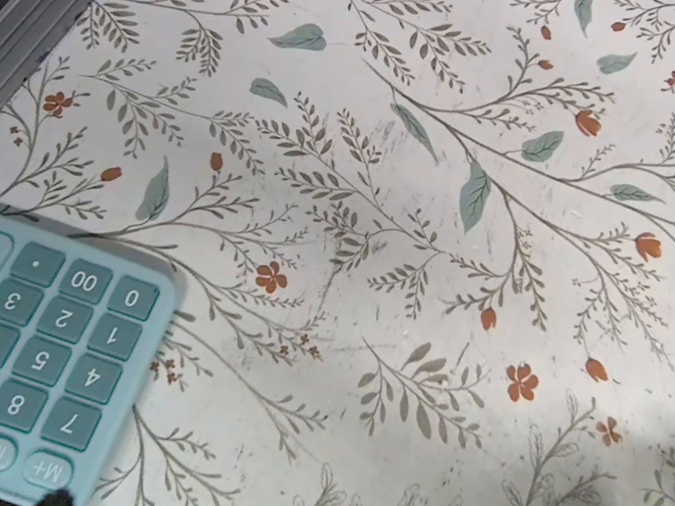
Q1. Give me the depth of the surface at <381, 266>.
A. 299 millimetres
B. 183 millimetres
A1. A.

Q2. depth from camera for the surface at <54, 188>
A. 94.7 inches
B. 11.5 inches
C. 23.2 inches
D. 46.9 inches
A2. B.

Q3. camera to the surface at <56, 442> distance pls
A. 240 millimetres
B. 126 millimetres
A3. A.

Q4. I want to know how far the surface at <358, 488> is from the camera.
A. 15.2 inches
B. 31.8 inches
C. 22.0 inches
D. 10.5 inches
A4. D.

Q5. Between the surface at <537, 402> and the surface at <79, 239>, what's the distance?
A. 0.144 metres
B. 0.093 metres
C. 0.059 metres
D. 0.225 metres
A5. D.

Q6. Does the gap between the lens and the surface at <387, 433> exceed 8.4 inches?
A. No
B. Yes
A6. B.

